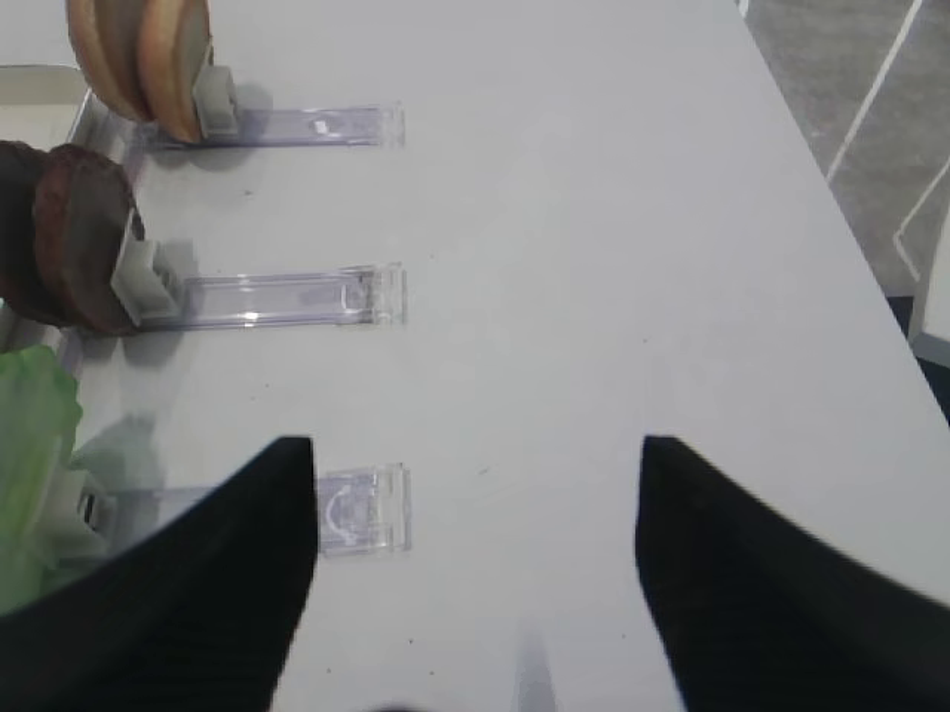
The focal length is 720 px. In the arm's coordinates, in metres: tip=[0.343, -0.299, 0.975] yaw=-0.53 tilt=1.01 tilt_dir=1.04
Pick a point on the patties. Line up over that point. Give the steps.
Patties: pixel (74, 238)
Spot straight below the gripper: (471, 703)
Error right in the image ~ -0.176 m
Error up in the image ~ 0.172 m
Image right, in the arm's axes = (cos(yaw), sin(yaw)) = (cos(-0.53), sin(-0.53)) = (0.863, -0.506)
Image up, in the arm's axes = (-sin(yaw), cos(yaw)) = (0.506, 0.863)
Move = error right * image right + error up * image up = -0.176 * (0.863, -0.506) + 0.172 * (0.506, 0.863) = (-0.065, 0.237) m
Target = tip + move = (0.343, -0.299) + (-0.065, 0.237) = (0.278, -0.062) m
Distance to move = sqrt((-0.065)**2 + 0.237**2) = 0.246 m
Already lined up (within 0.02 m)? 0.246 >= 0.02, so no
